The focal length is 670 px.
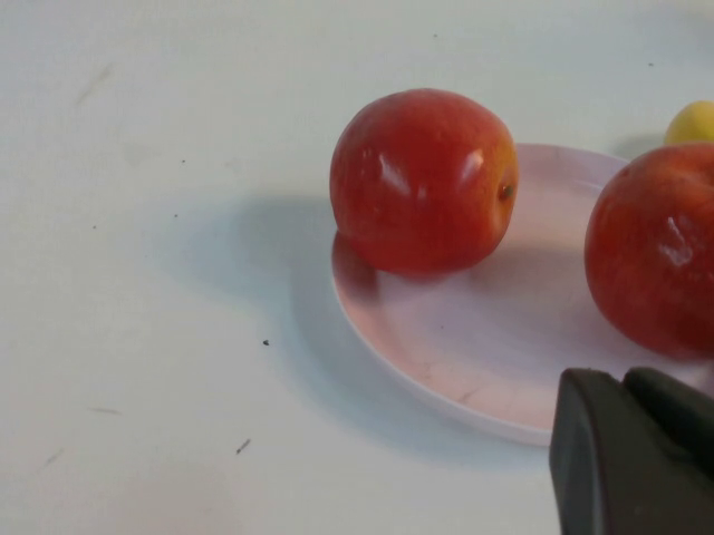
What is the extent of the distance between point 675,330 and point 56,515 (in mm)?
221

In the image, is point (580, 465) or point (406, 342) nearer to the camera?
point (580, 465)

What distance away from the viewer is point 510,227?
0.329m

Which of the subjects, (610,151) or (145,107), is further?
(145,107)

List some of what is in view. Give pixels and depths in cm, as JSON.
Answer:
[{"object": "pink plate", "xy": [491, 356], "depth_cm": 27.0}]

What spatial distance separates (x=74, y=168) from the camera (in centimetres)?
37.6

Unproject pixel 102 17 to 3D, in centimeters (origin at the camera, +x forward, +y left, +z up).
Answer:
(53.5, 19.7, 20.5)

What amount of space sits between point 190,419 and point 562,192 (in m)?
0.217

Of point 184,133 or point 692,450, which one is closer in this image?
point 692,450

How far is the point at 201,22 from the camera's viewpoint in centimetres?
52.7

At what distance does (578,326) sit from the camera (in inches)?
11.07

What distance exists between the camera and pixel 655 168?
0.244 metres

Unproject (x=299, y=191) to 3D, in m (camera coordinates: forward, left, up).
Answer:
(0.359, 0.028, 0.046)

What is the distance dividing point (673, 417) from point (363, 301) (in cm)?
19.9

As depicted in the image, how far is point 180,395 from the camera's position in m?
0.260

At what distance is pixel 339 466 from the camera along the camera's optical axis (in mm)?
236

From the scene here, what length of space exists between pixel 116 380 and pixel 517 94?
30.7 centimetres

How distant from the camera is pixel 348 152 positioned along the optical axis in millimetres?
261
